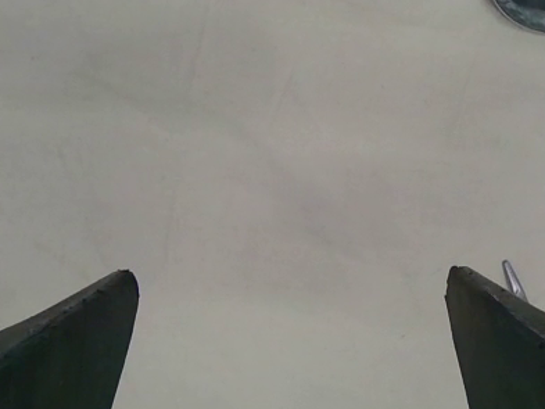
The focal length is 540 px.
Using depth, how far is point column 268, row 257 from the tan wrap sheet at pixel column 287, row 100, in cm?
8.7 centimetres
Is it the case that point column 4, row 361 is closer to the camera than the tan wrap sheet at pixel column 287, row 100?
yes
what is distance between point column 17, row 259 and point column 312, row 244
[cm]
16.0 centimetres
